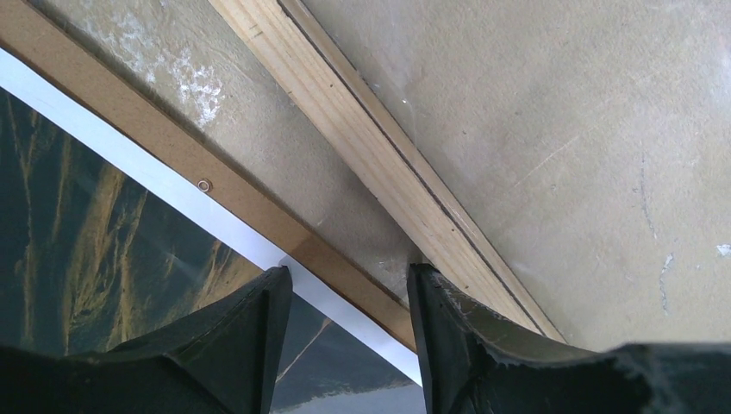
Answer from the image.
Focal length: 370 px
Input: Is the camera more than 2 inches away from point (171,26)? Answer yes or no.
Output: yes
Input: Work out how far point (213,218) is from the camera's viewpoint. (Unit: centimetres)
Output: 14.1 centimetres
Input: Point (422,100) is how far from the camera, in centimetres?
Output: 12.8 centimetres
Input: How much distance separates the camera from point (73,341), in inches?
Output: 6.5 inches
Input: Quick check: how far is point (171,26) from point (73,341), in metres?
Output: 0.144 metres
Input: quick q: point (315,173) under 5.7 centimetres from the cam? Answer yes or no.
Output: no
